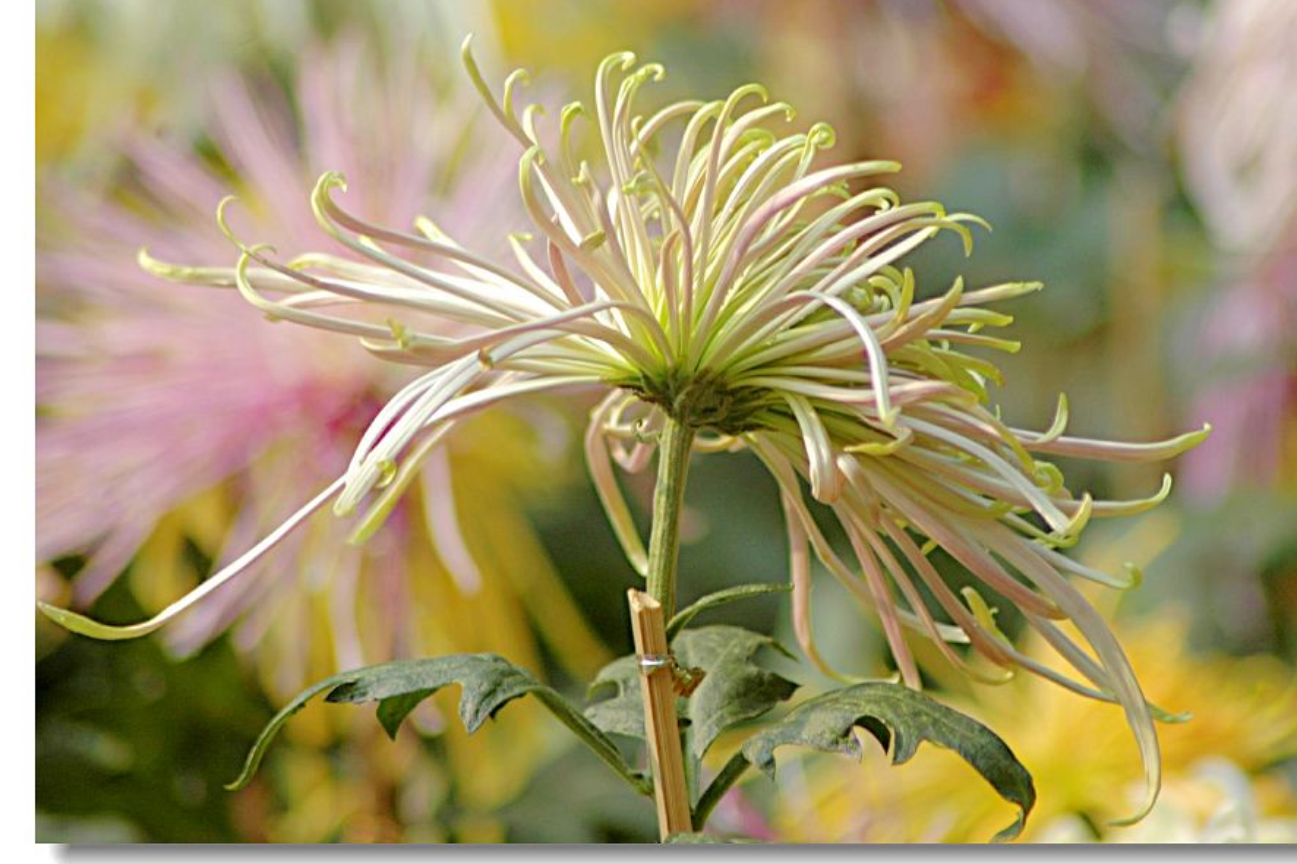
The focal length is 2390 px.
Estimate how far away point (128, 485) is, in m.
0.593
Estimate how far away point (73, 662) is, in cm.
59.9
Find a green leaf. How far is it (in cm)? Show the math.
Location: (429, 680)
Endpoints: (275, 713), (618, 749)
Size in the image = √((618 − 275)² + (749 − 713)²) = 345 px
True size ≈ 5.5 cm
Depth = focal length × true size ÷ size in the image = 2390 × 5.5 ÷ 345 = 38.1 cm
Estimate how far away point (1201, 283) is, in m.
0.634
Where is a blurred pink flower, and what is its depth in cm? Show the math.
Location: (217, 358)
Endpoints: (173, 640), (353, 47)
Size in the image = √((353 − 173)² + (640 − 47)²) = 620 px
True size ≈ 15.5 cm
Depth = focal length × true size ÷ size in the image = 2390 × 15.5 ÷ 620 = 59.8 cm
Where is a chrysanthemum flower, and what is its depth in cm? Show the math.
Location: (726, 366)
Endpoints: (223, 214), (1158, 501)
Size in the image = √((1158 − 223)² + (501 − 214)²) = 978 px
True size ≈ 16.3 cm
Depth = focal length × true size ÷ size in the image = 2390 × 16.3 ÷ 978 = 39.8 cm
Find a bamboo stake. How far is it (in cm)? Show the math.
Location: (662, 716)
Endpoints: (643, 593), (677, 829)
Size in the image = √((677 − 643)² + (829 − 593)²) = 238 px
True size ≈ 4.0 cm
Depth = focal length × true size ÷ size in the image = 2390 × 4.0 ÷ 238 = 40.2 cm
